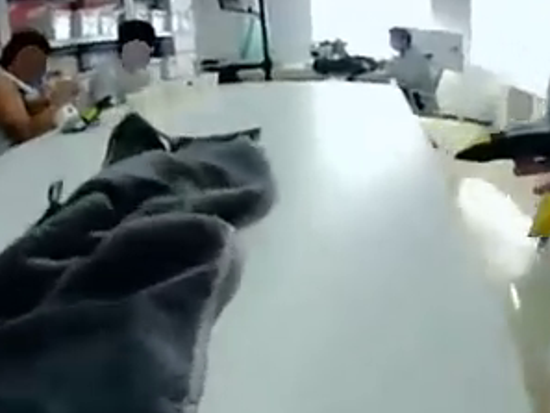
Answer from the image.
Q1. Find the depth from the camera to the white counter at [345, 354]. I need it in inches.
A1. About 9.3 inches.

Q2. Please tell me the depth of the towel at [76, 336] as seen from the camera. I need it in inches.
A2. Estimated at 9.0 inches.

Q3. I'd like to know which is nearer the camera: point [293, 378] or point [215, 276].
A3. Should be point [293, 378].

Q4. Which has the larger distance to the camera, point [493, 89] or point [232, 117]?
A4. It's point [493, 89].

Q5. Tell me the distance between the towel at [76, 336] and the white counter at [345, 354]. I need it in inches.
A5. ~7.2 inches

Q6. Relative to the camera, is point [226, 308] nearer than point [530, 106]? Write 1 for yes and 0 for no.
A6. 1

